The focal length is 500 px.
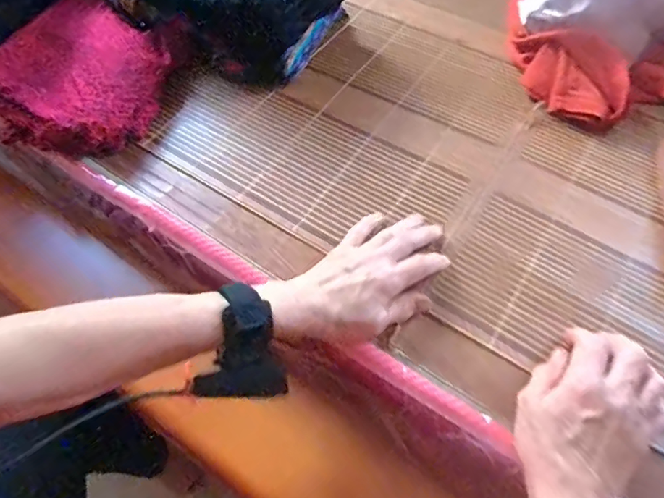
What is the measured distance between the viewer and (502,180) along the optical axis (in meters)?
0.499

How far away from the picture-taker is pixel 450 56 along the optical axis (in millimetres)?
607

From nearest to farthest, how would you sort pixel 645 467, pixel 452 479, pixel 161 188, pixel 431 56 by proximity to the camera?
pixel 645 467 < pixel 452 479 < pixel 161 188 < pixel 431 56

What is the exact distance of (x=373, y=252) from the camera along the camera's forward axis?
16.41 inches

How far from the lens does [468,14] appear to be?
659 mm

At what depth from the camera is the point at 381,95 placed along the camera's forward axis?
565 mm

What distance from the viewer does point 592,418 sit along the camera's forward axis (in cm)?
33.6

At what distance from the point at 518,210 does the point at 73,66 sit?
0.462 metres

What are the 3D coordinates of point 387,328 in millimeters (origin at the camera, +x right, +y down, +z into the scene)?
(45, 64, 411)

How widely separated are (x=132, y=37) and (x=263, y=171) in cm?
19.9

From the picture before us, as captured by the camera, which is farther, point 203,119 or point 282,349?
point 203,119

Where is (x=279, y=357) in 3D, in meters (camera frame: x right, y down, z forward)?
(-0.040, 0.080, 0.375)

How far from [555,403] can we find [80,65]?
1.689 ft

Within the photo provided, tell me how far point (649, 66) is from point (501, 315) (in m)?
0.367

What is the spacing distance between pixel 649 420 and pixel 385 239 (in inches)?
8.83

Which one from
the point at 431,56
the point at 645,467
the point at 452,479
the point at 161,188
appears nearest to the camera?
the point at 645,467

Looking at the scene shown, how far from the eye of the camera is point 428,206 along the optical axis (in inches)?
18.94

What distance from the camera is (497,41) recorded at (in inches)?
24.63

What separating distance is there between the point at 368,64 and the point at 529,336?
36.3cm

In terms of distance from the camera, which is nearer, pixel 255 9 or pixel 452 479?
pixel 452 479

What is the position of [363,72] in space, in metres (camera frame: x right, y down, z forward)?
(0.037, -0.211, 0.582)

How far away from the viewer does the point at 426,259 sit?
42.4 cm

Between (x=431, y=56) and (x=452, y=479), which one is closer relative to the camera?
(x=452, y=479)
